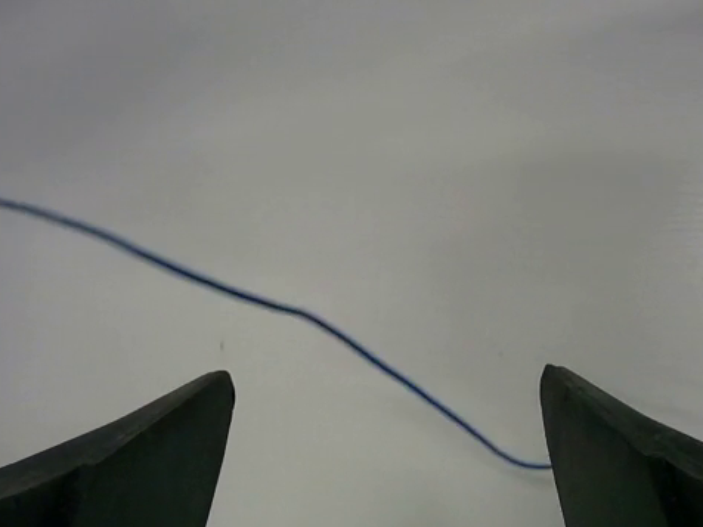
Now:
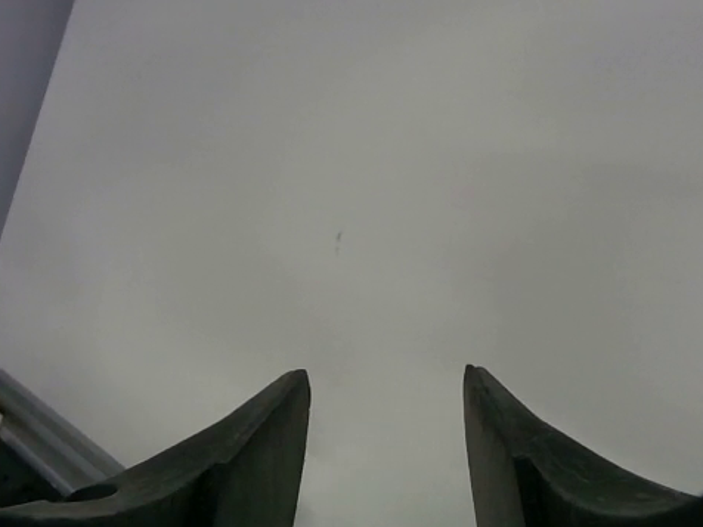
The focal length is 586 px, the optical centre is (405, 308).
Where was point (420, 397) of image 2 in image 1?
[313, 499]
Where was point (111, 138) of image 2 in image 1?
[7, 271]
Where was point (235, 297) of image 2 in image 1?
hidden
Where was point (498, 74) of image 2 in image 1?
[338, 176]
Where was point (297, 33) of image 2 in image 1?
[161, 153]
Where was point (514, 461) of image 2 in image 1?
on the gripper
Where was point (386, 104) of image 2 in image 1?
[246, 214]
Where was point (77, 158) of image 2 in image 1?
out of view
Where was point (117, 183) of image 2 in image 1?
[17, 316]
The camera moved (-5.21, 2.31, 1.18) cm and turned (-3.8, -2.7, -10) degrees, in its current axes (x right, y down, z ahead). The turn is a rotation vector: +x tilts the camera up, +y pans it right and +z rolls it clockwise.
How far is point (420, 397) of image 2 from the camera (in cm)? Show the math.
In image 1: (313, 499)
Lens distortion: small
Without the rotation = (313, 499) rotated by (3.8, 2.7, 10) degrees = (315, 440)
Parallax in x = 315 - 420 = -105 px
Pixels from centre = 315 - 405 = -90 px
Depth = (focal length × move right - pixels from centre × move ahead) / parallax = (586 × (-5.21) - (-90) × 1.18) / (-105) = (-3053.06 - (-106.2)) / (-105) = -2946.86 / (-105) = 28.1 cm
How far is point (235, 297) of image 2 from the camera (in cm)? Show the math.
In image 1: hidden, so can't triangulate
Depth ≈ 36.4 cm
